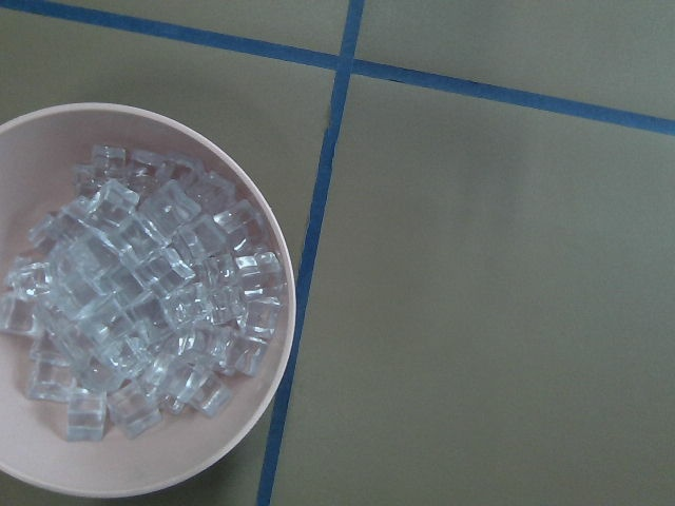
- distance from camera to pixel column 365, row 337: 0.344m
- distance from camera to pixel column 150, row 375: 0.293m
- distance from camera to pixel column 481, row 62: 0.335m
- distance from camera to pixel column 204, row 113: 0.335m
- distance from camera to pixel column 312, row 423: 0.346m
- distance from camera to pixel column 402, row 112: 0.337m
